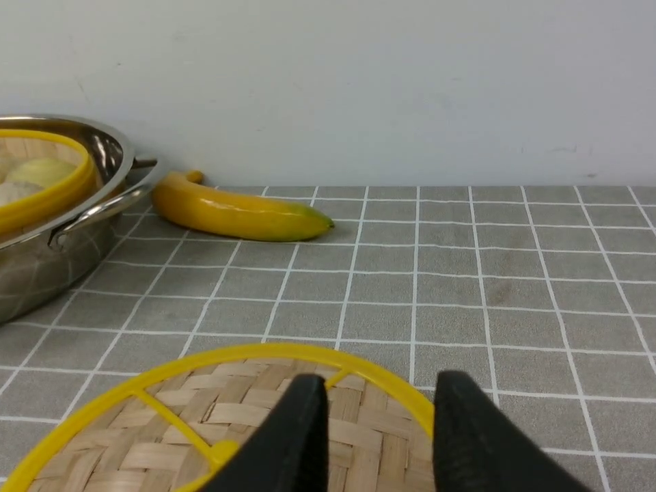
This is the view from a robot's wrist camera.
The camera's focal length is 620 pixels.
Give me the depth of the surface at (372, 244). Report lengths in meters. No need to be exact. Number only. 0.48
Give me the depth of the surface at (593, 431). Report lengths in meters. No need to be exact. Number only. 0.31
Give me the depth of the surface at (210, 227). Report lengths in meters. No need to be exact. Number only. 0.49
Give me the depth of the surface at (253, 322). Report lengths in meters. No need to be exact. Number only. 0.41
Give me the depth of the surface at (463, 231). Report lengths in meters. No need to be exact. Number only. 0.49
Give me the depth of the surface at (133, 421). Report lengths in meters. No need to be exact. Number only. 0.32
